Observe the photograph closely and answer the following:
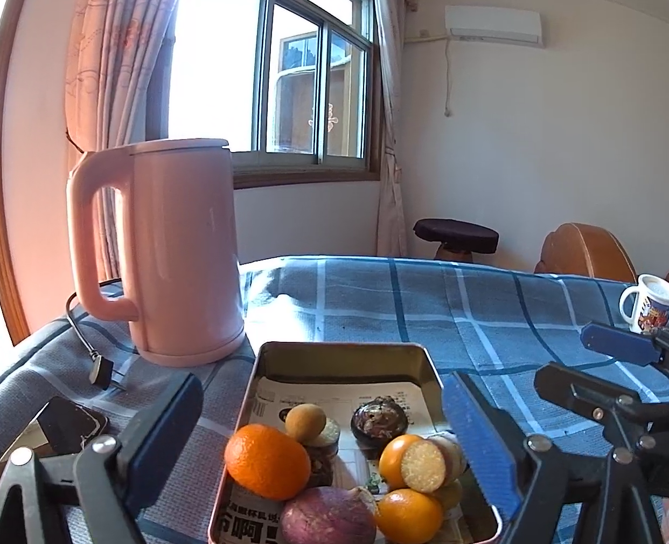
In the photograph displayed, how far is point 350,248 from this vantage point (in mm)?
2255

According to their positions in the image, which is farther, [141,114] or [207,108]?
[207,108]

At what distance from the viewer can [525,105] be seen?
196.2 cm

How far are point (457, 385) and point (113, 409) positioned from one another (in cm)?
27.9

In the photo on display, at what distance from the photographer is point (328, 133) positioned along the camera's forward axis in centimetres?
185.6

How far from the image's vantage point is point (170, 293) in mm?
291

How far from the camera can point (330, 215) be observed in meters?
1.959

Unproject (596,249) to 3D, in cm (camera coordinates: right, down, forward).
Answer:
(118.4, -11.6, 114.2)

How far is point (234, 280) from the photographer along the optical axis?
13.82 inches

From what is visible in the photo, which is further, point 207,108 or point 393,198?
point 393,198

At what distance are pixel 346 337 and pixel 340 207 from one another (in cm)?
172.7

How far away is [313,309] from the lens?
42.0 cm

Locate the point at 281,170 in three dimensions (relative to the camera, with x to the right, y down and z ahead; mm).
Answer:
(-248, -487, 1515)

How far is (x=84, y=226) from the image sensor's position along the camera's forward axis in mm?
223

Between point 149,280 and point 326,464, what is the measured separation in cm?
23.0

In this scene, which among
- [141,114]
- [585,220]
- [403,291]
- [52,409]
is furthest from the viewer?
[585,220]

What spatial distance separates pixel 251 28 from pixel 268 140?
0.583 metres

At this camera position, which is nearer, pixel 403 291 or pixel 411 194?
pixel 403 291

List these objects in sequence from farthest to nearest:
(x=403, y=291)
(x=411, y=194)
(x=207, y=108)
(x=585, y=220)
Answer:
(x=411, y=194) > (x=585, y=220) > (x=207, y=108) > (x=403, y=291)

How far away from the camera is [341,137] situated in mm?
2134

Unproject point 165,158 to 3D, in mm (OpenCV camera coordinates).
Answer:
(-148, -102, 251)

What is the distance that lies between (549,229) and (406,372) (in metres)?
2.449

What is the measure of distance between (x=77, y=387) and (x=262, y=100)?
1.437 meters
